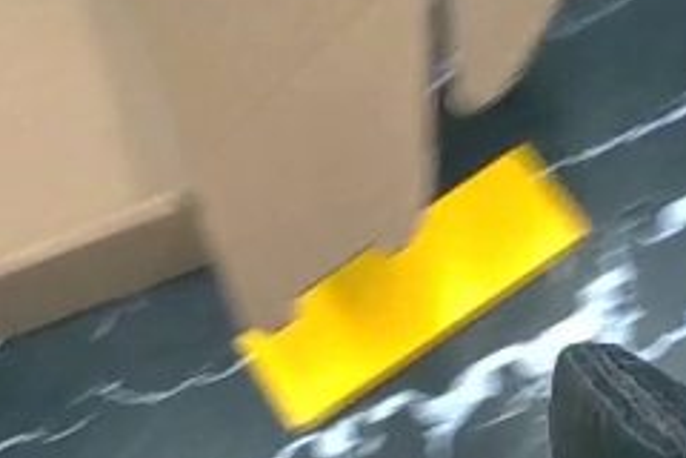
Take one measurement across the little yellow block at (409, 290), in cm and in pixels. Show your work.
Physical size ≈ 9.1 cm
Opposite edges: (264, 391), (561, 186)
Apparent size = sqrt((561 - 264)^2 + (391 - 186)^2) = 361 px
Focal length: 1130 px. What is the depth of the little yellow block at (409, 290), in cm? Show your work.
Distance from the camera = focal length * physical size / apparent size = 1130 * 9.1 / 361 = 28.5 cm
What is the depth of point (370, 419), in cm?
29.3
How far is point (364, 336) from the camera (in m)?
0.28
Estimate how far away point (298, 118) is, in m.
0.24
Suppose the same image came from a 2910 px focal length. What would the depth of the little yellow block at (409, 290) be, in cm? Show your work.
Distance from the camera = focal length * physical size / apparent size = 2910 * 9.1 / 361 = 73.4 cm
